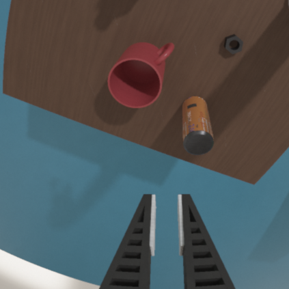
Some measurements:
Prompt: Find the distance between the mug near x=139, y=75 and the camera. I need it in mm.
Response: Roughly 458 mm

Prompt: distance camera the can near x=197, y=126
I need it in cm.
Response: Roughly 38.3 cm

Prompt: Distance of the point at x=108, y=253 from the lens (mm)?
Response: Roughly 2635 mm

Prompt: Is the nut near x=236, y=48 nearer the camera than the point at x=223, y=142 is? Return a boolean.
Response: True

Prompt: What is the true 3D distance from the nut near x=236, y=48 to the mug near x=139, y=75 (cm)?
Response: Roughly 19.9 cm

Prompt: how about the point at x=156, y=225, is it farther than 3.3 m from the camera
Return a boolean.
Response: False

